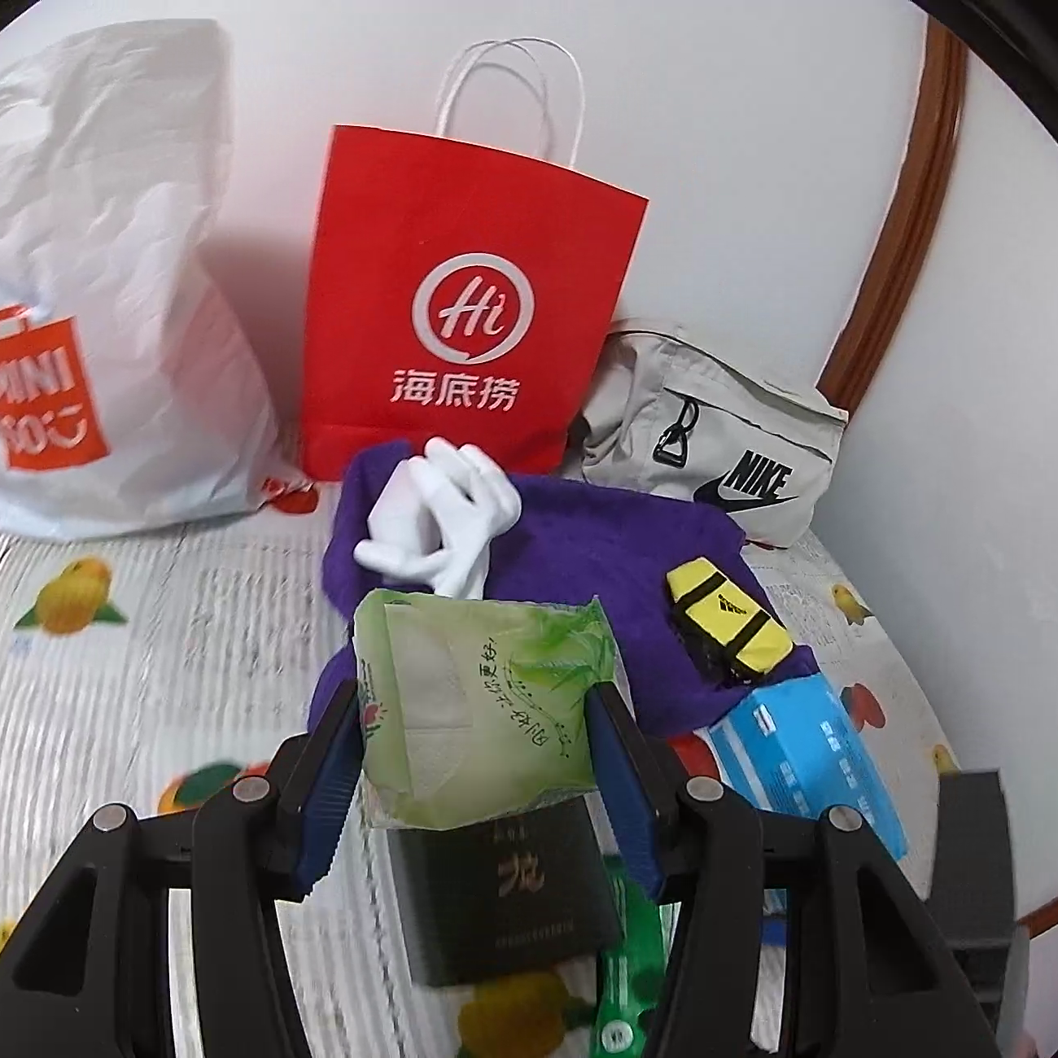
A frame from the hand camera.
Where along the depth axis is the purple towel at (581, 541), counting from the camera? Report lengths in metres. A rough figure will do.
Around 0.41 m
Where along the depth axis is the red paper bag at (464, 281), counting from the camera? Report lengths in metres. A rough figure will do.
Around 0.29 m
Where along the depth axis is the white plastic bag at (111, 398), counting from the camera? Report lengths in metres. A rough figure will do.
Around 0.20 m
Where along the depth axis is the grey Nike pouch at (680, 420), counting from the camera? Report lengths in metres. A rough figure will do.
Around 0.41 m
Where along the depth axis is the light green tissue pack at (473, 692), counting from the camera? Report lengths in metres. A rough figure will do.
Around 0.11 m
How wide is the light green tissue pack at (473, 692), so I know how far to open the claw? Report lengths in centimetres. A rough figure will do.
Around 5 cm
